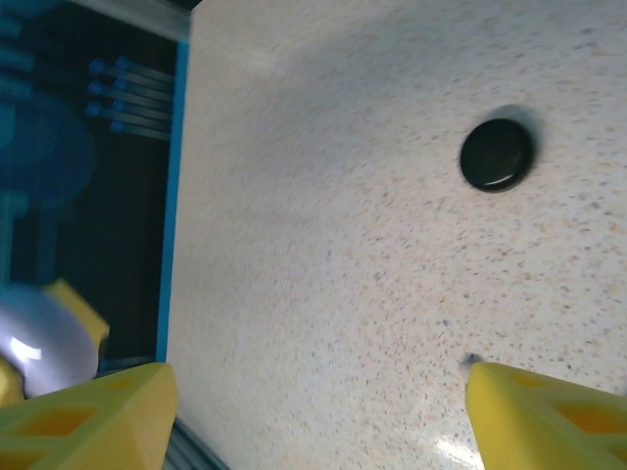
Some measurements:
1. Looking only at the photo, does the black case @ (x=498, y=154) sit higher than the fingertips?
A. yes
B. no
A
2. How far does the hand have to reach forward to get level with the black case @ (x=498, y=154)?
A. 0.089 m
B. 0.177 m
B
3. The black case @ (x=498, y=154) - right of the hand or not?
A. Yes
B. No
A
